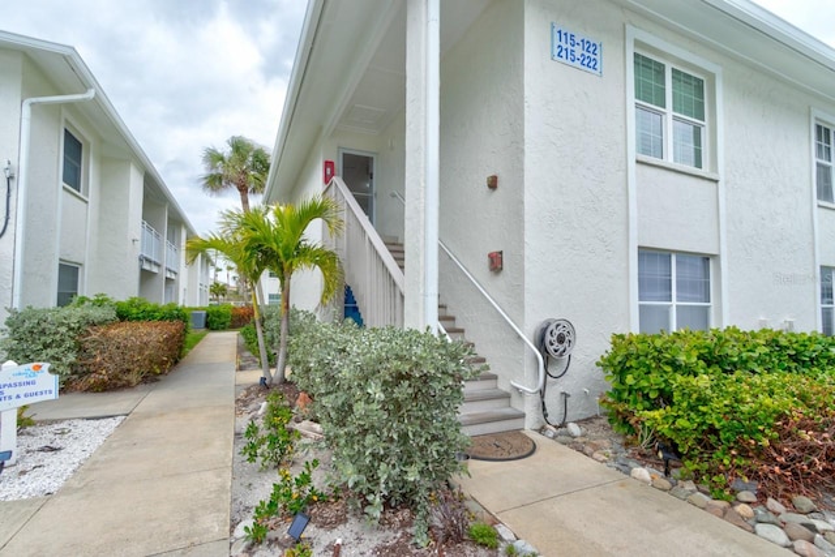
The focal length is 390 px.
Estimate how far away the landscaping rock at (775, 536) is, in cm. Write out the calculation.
Opposite edges: (754, 526), (791, 542)
Real size ≈ 25.4 cm
Size in the image = √((791 − 754)² + (542 − 526)²) = 40 px
Depth = focal length × real size / size in the image = 390 × 25.4 / 40 = 247.7 cm
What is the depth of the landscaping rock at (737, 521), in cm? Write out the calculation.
Opposite edges: (724, 513), (752, 529)
Real size ≈ 22.0 cm
Size in the image = √((752 − 724)² + (529 − 513)²) = 32 px
Depth = focal length × real size / size in the image = 390 × 22.0 / 32 = 268.1 cm
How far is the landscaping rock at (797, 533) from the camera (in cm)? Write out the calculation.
Opposite edges: (783, 529), (814, 534)
Real size ≈ 19.6 cm
Size in the image = √((814 − 783)² + (534 − 529)²) = 31 px
Depth = focal length × real size / size in the image = 390 × 19.6 / 31 = 246.6 cm
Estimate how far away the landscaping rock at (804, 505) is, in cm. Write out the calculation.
Opposite edges: (792, 504), (815, 504)
Real size ≈ 16.4 cm
Size in the image = 815 − 792 = 23 px
Depth = focal length × real size / size in the image = 390 × 16.4 / 23 = 278.1 cm
